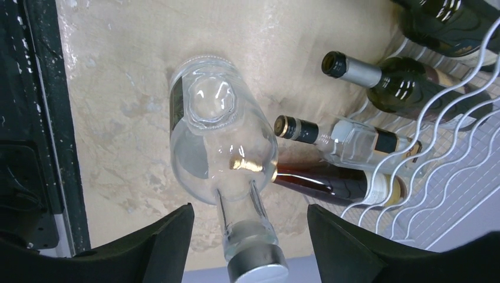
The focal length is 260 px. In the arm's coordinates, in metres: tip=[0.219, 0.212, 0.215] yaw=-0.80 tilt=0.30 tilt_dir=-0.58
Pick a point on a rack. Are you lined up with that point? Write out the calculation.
Rack: pixel (445, 196)
Going straight down, the gripper lands at: (223, 135)
Error right in the picture ≈ 0.349 m
Error up in the picture ≈ -0.195 m
Picture right, in the arm's axes = (cos(yaw), sin(yaw)) = (cos(-0.80), sin(-0.80)) = (0.697, -0.717)
Picture up, in the arm's axes = (-sin(yaw), cos(yaw)) = (0.717, 0.697)
Move = error right * picture right + error up * picture up = 0.349 * (0.697, -0.717) + (-0.195) * (0.717, 0.697) = (0.103, -0.386) m
Target = tip + move = (0.219, 0.212) + (0.103, -0.386) = (0.322, -0.174) m
Length of the move = sqrt(0.103^2 + (-0.386)^2) = 0.400 m
Lined up (within 0.02 m)? 0.400 >= 0.02, so no
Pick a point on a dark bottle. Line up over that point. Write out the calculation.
Dark bottle: pixel (445, 25)
Going straight down, the gripper lands at: (223, 135)
Error right in the picture ≈ 0.255 m
Error up in the picture ≈ 0.054 m
Picture right, in the arm's axes = (cos(yaw), sin(yaw)) = (cos(-0.80), sin(-0.80)) = (0.697, -0.717)
Picture up, in the arm's axes = (-sin(yaw), cos(yaw)) = (0.717, 0.697)
Move = error right * picture right + error up * picture up = 0.255 * (0.697, -0.717) + 0.054 * (0.717, 0.697) = (0.216, -0.145) m
Target = tip + move = (0.219, 0.212) + (0.216, -0.145) = (0.435, 0.067) m
Length of the move = sqrt(0.216^2 + (-0.145)^2) = 0.260 m
Lined up before the move (within 0.02 m)? 0.260 >= 0.02, so no
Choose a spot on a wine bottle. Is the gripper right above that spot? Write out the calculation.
Wine bottle: pixel (403, 82)
Going straight down, the gripper lands at: (223, 135)
Error right in the picture ≈ 0.239 m
Error up in the picture ≈ -0.015 m, ignoring height (the point only appears above the landing spot because of the viewpoint)
Picture right, in the arm's axes = (cos(yaw), sin(yaw)) = (cos(-0.80), sin(-0.80)) = (0.697, -0.717)
Picture up, in the arm's axes = (-sin(yaw), cos(yaw)) = (0.717, 0.697)
Move = error right * picture right + error up * picture up = 0.239 * (0.697, -0.717) + (-0.015) * (0.717, 0.697) = (0.156, -0.182) m
Target = tip + move = (0.219, 0.212) + (0.156, -0.182) = (0.375, 0.030) m
Length of the move = sqrt(0.156^2 + (-0.182)^2) = 0.240 m
Lined up (within 0.02 m)? 0.240 >= 0.02, so no
